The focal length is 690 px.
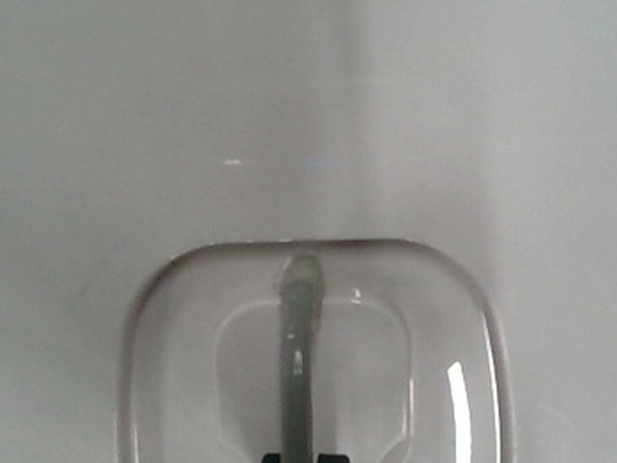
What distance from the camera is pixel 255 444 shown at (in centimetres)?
16.6

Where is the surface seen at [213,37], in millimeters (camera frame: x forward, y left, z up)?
(152, 20, 42)

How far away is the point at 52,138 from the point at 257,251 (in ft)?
0.17

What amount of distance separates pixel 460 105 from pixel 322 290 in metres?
0.05

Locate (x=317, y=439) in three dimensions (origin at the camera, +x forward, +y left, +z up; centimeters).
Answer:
(16.3, -0.2, -5.0)

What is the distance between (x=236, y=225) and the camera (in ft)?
0.52

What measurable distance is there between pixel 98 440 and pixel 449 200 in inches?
4.07

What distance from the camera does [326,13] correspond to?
0.15 m

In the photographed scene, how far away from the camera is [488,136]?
0.15m

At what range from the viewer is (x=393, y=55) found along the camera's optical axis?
0.488 feet

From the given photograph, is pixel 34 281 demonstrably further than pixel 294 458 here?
Yes

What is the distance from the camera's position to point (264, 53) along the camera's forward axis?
15.1 centimetres

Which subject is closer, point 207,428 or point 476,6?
point 476,6

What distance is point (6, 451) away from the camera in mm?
170

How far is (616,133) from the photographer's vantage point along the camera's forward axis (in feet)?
0.50

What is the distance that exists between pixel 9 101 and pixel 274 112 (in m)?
0.06

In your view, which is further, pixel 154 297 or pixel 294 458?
pixel 154 297

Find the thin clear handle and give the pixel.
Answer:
(299, 359)
